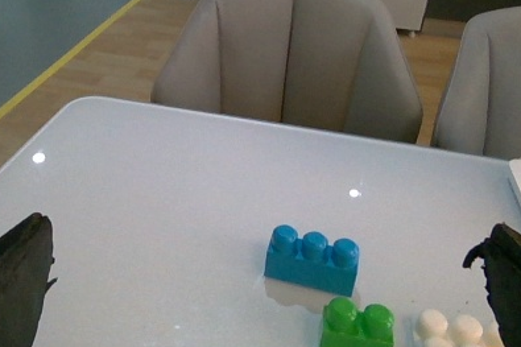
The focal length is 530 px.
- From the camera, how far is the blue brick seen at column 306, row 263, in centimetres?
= 54.6
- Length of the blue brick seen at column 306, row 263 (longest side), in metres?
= 0.092
